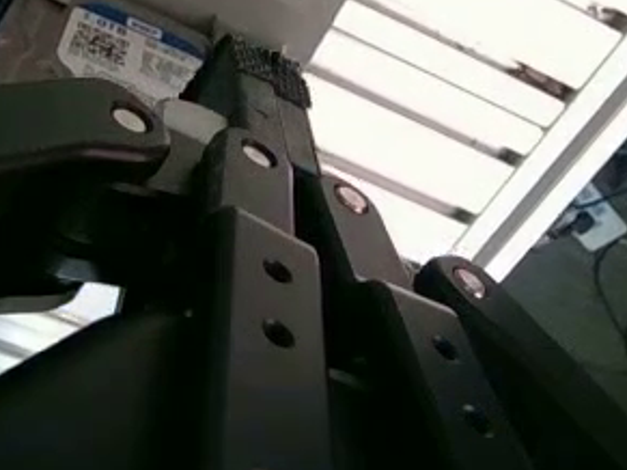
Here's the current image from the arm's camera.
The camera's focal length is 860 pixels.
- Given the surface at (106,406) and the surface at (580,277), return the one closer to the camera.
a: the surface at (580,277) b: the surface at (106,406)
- b
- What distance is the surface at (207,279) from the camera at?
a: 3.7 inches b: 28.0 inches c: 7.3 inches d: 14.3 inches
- a
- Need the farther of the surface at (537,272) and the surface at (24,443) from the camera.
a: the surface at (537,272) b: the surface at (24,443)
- a
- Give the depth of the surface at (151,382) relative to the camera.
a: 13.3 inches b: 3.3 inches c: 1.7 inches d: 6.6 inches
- b
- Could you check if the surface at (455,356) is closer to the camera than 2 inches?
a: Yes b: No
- b
